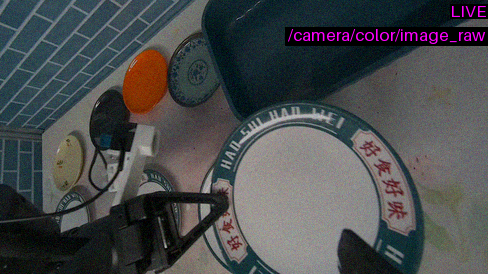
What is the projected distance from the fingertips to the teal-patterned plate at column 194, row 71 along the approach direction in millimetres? 420 mm
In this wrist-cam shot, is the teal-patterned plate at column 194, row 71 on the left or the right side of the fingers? Left
